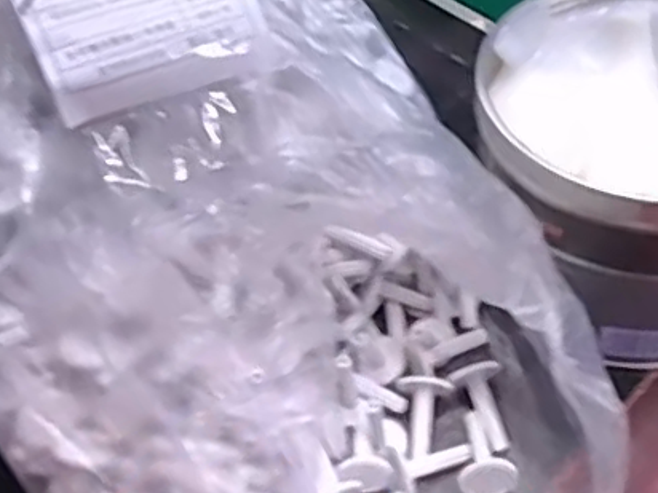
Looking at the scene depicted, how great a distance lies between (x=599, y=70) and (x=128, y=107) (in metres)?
0.199

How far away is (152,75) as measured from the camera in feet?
0.978

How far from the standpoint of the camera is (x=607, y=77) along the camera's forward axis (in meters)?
0.373

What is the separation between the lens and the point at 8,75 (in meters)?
0.327

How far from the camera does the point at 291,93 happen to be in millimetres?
314

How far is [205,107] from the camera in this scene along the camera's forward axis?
1.004 feet

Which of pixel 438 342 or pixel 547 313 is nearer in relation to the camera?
pixel 547 313

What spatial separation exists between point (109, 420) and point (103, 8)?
0.142m

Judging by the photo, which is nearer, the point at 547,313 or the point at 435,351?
the point at 547,313

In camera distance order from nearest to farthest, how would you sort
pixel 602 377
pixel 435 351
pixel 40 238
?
pixel 602 377 < pixel 40 238 < pixel 435 351

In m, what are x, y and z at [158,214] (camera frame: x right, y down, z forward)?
(-0.056, -0.012, 0.305)

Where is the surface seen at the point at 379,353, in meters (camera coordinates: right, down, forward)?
(0.021, 0.042, 0.365)

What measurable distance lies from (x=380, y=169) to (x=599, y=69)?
5.51 inches

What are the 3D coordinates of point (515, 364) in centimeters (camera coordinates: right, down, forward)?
(7.5, 4.7, 35.9)

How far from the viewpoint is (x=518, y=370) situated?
35.8cm

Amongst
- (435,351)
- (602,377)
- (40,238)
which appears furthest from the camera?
(435,351)

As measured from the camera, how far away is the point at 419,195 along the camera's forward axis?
11.25 inches

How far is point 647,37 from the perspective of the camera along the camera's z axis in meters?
0.365

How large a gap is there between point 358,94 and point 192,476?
0.471ft

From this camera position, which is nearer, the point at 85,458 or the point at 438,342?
the point at 85,458

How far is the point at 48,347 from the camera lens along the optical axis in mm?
333

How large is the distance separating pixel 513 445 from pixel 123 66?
0.197m

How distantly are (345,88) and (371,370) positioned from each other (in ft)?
0.389
